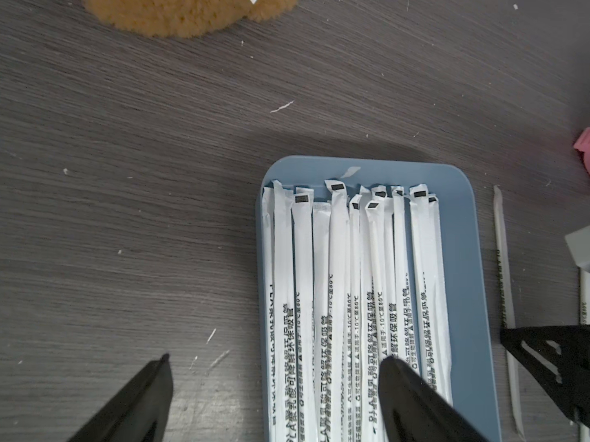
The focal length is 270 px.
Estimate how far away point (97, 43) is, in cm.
18.8
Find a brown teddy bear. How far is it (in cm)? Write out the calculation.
Position in the image: (155, 11)
Edge pixels: (91, 12), (283, 12)
Size in the image = 283 − 91 = 192 px
True size ≈ 13.0 cm
Distance = focal length × true size ÷ size in the image = 270 × 13.0 ÷ 192 = 18.3 cm
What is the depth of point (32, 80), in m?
0.17
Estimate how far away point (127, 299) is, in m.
0.18
